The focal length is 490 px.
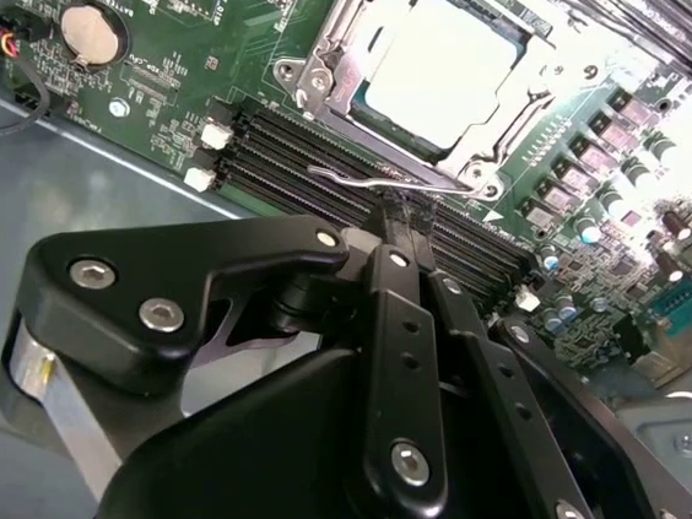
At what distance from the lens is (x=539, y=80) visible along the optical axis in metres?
0.169

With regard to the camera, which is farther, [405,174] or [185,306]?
[405,174]

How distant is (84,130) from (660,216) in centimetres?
24.2

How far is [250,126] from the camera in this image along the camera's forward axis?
0.616 ft

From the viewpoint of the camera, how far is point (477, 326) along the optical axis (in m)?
0.111

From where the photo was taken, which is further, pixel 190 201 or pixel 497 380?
pixel 190 201

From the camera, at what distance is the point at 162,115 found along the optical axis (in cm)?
19.4

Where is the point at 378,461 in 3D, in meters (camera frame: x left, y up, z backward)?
(-0.004, -0.025, -0.061)

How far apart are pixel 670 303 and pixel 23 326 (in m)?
0.247

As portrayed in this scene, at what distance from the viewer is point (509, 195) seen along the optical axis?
0.200 metres

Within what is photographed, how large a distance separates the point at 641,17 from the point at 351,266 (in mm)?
132

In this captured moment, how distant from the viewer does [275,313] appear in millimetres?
108

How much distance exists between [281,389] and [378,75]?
12.9 cm

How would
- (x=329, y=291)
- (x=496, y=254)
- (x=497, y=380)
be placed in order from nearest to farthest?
(x=497, y=380) < (x=329, y=291) < (x=496, y=254)

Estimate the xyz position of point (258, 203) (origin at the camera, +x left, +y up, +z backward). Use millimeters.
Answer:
(38, 24, -211)

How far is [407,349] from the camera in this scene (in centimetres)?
8.4

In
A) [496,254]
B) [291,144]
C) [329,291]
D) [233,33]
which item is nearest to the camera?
[329,291]

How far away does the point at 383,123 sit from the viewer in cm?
18.3

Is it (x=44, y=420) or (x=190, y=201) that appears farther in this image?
(x=190, y=201)

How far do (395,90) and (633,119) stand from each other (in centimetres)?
8.6

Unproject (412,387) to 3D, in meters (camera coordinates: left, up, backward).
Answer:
(-0.011, -0.020, -0.076)

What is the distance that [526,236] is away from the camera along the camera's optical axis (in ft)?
0.694

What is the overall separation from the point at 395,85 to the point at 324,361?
0.120 meters
